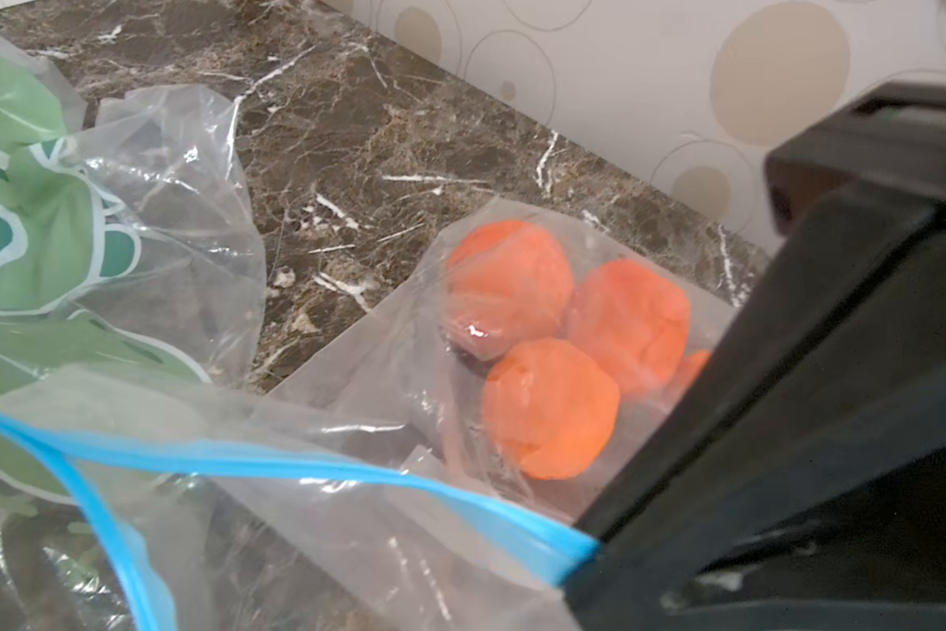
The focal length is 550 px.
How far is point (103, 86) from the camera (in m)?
0.38
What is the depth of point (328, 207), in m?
0.37
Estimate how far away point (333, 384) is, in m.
0.29
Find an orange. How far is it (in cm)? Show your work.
Pixel: (550, 400)
Edge pixels: (500, 361), (597, 457)
Span in pixels = √((597 − 500)² + (457 − 361)²) = 136 px
Physical span ≈ 6.8 cm
Distance from the camera = focal length × physical span ÷ span in pixels = 550 × 6.8 ÷ 136 = 27.5 cm
